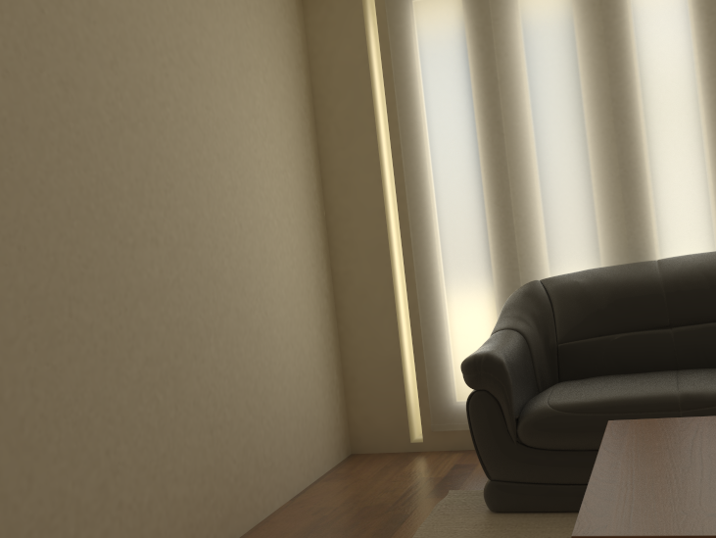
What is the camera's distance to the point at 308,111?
4.70 meters

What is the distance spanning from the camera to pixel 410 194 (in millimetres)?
4591

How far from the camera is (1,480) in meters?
2.47

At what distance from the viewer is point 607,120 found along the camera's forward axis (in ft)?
13.8

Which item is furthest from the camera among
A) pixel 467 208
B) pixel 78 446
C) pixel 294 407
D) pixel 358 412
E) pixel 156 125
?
pixel 358 412

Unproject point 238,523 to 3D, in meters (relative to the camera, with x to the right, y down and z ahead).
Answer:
(-0.48, 1.04, 3.63)

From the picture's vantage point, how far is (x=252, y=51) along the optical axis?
4131mm

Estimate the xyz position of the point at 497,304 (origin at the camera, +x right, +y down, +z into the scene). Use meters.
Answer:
(0.72, 0.18, 4.47)

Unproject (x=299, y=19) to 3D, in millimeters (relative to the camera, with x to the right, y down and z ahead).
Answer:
(-320, -1360, 4699)

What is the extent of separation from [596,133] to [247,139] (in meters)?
1.71

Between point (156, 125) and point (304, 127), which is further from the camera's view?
point (304, 127)

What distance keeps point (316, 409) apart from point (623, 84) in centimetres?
223

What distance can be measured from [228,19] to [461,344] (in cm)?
200

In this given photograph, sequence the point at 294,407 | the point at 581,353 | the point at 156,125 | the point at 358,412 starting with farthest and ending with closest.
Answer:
the point at 358,412
the point at 294,407
the point at 581,353
the point at 156,125

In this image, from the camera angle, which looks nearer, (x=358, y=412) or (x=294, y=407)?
(x=294, y=407)

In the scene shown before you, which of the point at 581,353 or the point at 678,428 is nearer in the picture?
the point at 678,428

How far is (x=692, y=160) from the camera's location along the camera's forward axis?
13.4 ft

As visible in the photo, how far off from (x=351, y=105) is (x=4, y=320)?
2589 millimetres

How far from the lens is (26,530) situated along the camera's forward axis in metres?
2.54

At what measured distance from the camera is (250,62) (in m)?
4.10

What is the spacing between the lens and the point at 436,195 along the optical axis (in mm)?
4543

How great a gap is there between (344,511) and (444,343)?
3.71ft

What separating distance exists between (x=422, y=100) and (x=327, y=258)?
998mm
